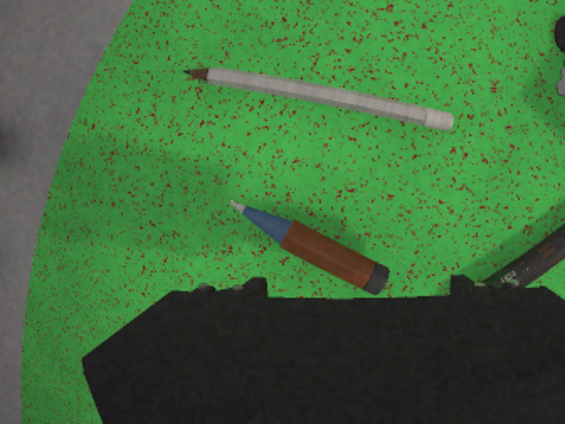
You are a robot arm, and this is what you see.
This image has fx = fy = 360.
Measured in 3D, the distance from the marker at pixel 555,246 to the pencil at pixel 327,96 is 14.5 cm.
The image puts the marker at pixel 555,246 at a depth of 15.1 cm.
Judging by eye, the spot at pixel 5,204 is 122.5 cm from the camera.
Seen from the camera, the pencil at pixel 327,96 lies at a depth of 16.9 cm.
distance from the spot at pixel 241,76 to the spot at pixel 5,204 is roughly 156.0 cm
